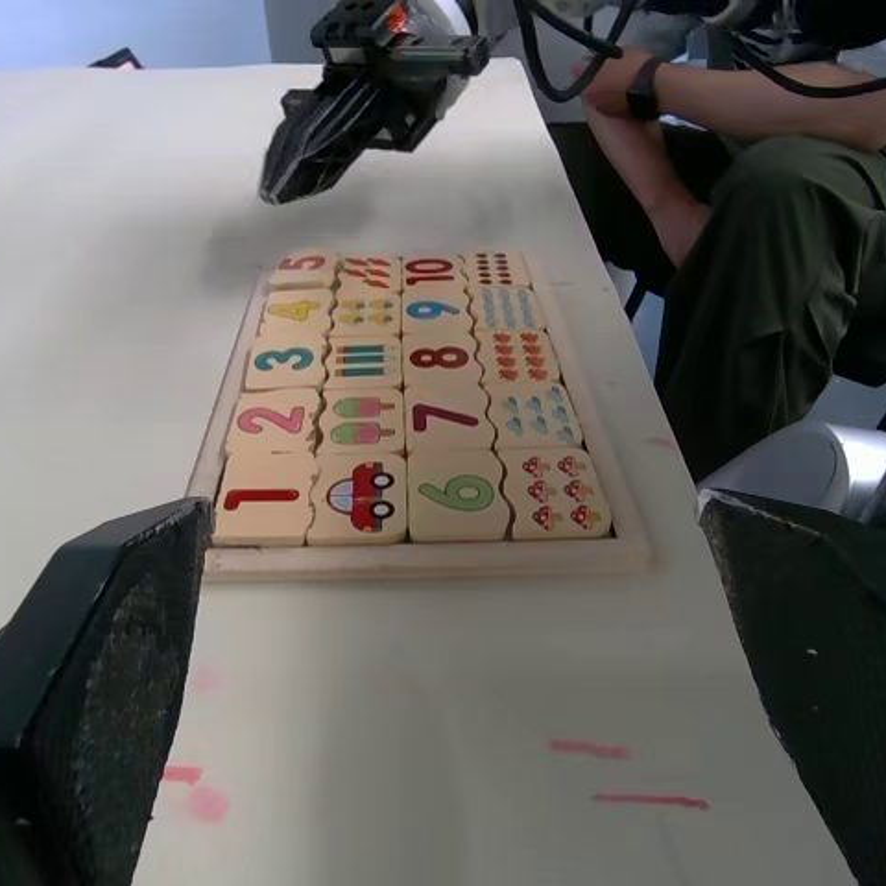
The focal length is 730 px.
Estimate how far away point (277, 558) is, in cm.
20.4
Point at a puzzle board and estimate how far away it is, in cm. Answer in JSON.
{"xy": [408, 429], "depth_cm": 24.3}
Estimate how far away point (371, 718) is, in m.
0.17
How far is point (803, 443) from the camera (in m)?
0.41
